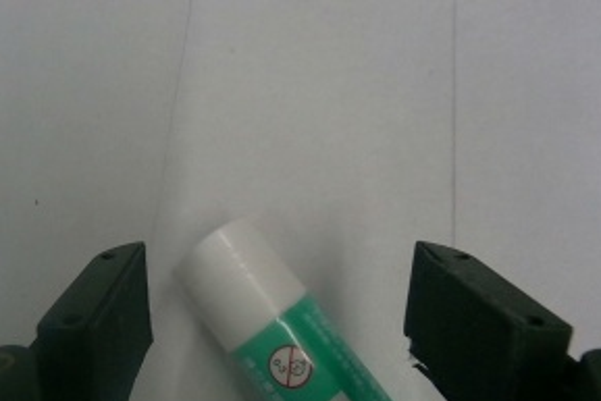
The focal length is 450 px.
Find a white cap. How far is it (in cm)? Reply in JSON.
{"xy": [240, 283], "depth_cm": 10.7}
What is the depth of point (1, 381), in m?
0.062
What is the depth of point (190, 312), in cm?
12.5
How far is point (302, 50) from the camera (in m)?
0.152
